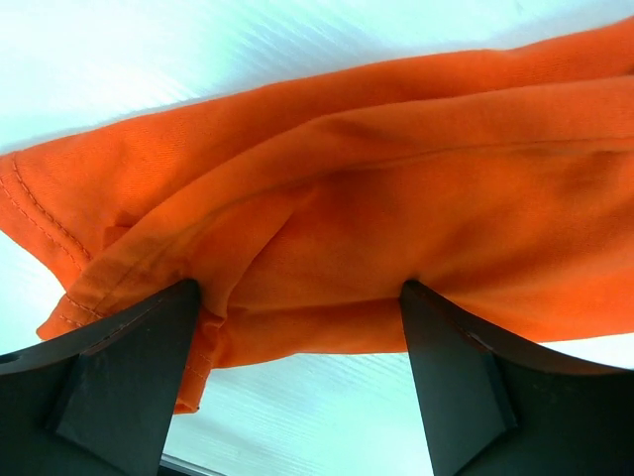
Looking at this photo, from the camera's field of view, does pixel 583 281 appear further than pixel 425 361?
Yes

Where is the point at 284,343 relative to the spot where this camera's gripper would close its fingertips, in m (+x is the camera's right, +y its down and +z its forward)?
(-0.006, 0.023, 0.007)

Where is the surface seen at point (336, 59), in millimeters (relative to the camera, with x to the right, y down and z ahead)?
(7, -54, 113)

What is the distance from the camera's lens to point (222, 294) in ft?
0.459

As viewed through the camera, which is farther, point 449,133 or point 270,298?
point 270,298

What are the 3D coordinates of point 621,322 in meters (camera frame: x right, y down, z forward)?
(0.118, 0.030, 0.146)

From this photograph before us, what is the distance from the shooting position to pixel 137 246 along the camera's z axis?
127 mm

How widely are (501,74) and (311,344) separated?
4.52 inches

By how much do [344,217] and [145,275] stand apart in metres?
0.072

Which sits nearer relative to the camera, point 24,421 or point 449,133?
point 24,421

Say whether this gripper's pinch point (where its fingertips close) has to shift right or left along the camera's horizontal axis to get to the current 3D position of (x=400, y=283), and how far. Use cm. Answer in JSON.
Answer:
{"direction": "right", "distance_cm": 3.8}

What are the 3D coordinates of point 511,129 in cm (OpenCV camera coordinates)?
(5.7, -3.3, 11.0)

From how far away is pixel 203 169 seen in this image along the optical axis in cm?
12.3

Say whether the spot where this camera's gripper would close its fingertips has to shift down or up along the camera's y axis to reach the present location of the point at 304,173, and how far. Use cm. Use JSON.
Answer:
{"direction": "up", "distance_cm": 3.9}

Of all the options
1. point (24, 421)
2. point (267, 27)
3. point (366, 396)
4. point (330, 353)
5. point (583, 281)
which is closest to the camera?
point (24, 421)

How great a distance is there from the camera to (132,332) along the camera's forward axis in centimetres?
9.6

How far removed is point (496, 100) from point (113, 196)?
12.2 centimetres

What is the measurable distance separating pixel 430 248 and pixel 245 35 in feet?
0.293

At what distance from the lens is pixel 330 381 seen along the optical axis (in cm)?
18.7

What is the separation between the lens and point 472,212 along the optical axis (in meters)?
0.128

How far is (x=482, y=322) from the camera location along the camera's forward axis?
9.9 centimetres

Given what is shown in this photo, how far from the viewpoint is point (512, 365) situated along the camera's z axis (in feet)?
0.219

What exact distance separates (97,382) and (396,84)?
0.351 ft

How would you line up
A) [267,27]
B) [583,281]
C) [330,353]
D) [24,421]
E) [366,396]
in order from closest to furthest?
[24,421], [267,27], [583,281], [330,353], [366,396]

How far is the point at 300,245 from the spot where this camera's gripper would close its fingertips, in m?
0.024

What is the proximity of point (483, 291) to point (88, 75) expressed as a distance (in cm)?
15.0

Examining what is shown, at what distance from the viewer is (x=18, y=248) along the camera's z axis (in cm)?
15.3
